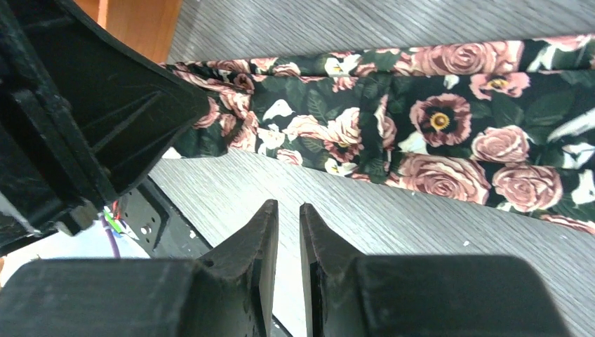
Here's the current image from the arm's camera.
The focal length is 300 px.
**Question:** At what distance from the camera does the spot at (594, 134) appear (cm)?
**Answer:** About 10.1 cm from the camera.

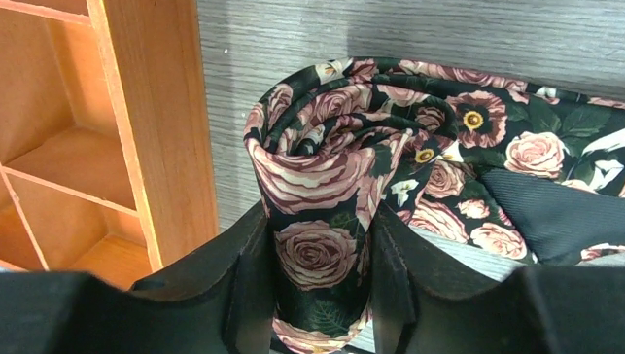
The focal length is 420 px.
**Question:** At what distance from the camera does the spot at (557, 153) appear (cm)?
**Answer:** About 13.7 cm from the camera.

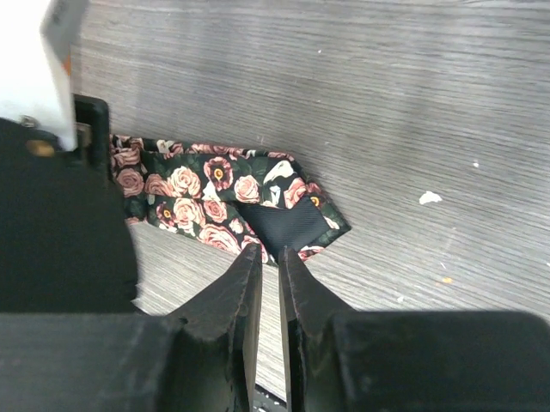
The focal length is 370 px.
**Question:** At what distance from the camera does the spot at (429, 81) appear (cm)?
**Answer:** About 17.7 cm from the camera.

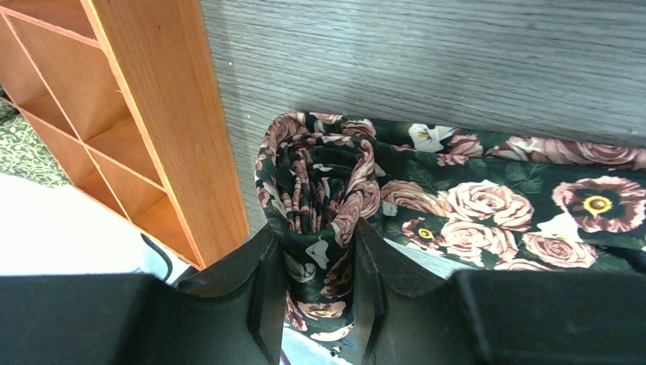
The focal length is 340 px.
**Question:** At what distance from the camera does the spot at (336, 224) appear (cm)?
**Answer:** About 11.3 cm from the camera.

